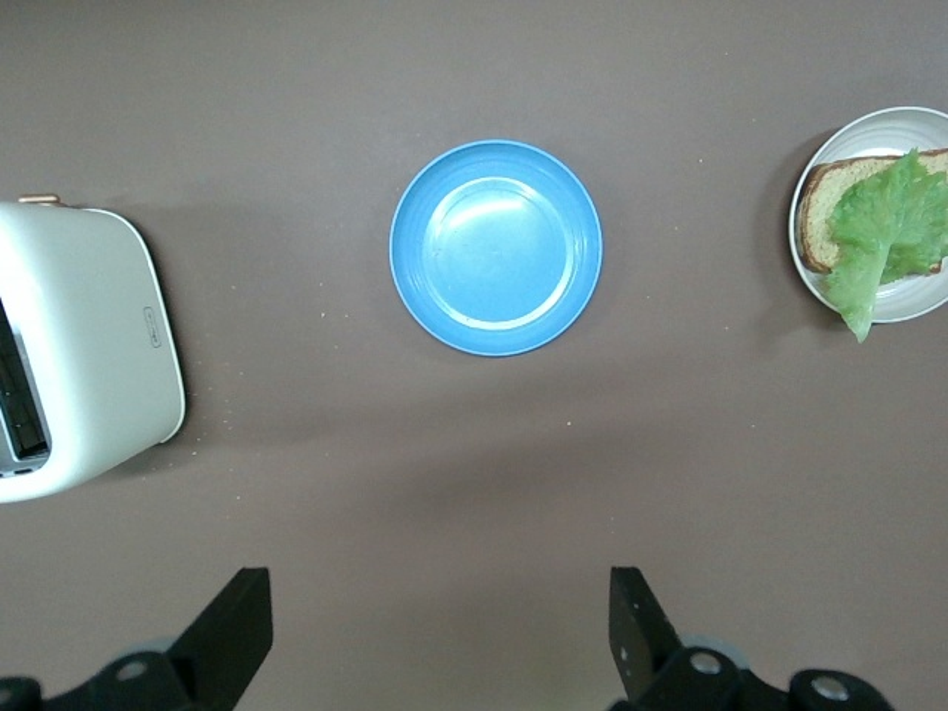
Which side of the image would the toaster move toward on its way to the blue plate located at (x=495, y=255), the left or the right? Right
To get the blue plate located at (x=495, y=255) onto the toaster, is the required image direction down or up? Down
